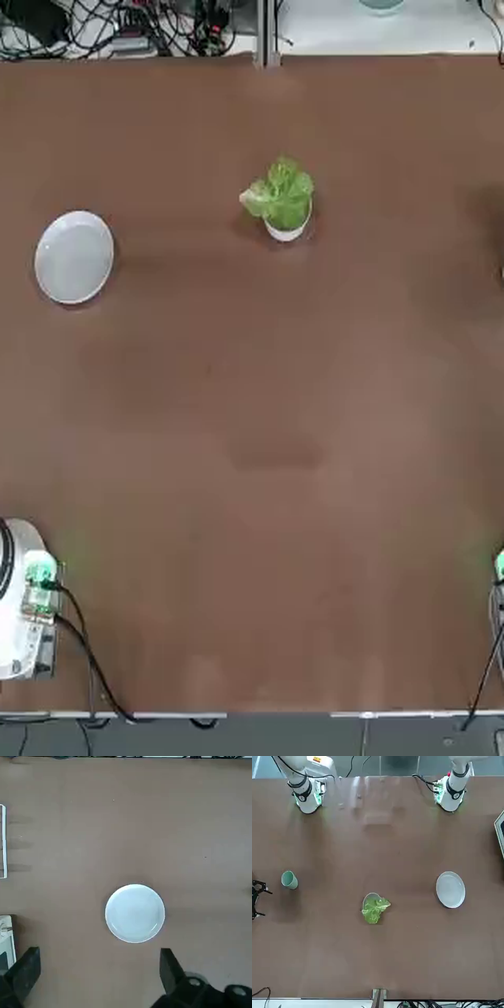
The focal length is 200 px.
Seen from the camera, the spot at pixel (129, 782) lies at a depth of 62.8 centimetres.
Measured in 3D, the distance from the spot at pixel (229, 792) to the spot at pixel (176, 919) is 42.2 centimetres.
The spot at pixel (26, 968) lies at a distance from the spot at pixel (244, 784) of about 75.9 centimetres.
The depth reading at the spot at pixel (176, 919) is 66.5 centimetres.
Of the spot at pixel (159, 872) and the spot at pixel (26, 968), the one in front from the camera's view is the spot at pixel (26, 968).
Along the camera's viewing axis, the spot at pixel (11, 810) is 61.6 centimetres out.
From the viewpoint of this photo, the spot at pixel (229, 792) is 64.5 centimetres away.
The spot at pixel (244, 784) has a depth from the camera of 64.6 centimetres.
